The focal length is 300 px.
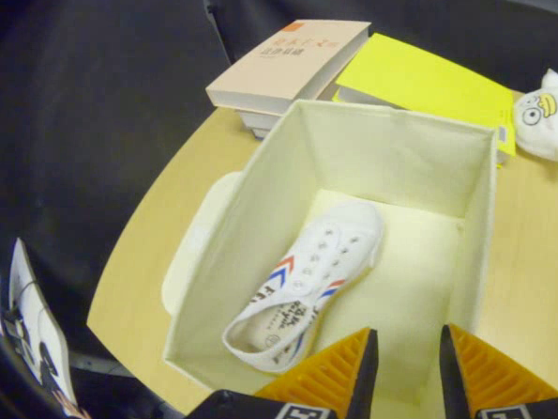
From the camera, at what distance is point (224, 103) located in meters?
0.405

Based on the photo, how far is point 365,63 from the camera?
14.17 inches

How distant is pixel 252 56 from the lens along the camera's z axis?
43.5cm

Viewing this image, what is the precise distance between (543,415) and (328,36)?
0.542 m

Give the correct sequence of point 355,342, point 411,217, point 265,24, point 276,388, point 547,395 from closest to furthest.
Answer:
point 547,395 < point 276,388 < point 355,342 < point 411,217 < point 265,24

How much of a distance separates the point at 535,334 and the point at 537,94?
14.69 inches

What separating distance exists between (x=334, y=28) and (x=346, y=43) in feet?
0.259

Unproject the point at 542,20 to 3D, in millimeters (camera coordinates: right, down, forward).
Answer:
(382, -389, 261)

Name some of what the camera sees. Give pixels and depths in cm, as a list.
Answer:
- beige book (288,64): 39.1 cm
- open cream fabric storage box (232,214): 23.5 cm
- yellow book (429,87): 34.5 cm

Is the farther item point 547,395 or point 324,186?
point 324,186

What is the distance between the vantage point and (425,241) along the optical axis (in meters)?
0.300

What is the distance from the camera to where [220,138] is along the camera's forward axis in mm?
546

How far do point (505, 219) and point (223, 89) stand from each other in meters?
0.428

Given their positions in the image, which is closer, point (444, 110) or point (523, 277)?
point (523, 277)

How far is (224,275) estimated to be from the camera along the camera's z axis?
0.237 m

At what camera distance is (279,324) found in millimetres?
233

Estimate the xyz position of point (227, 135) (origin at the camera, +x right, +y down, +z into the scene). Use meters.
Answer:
(-0.106, -0.150, 0.547)

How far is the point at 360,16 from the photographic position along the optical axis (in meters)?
0.469
